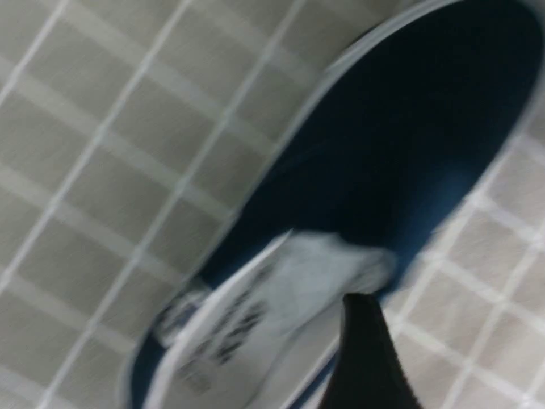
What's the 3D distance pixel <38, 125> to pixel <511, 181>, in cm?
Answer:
Just about 25cm.
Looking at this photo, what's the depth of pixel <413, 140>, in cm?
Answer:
It's 25cm away.
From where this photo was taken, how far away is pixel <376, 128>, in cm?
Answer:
Maybe 25cm.
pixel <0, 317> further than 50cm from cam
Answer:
No
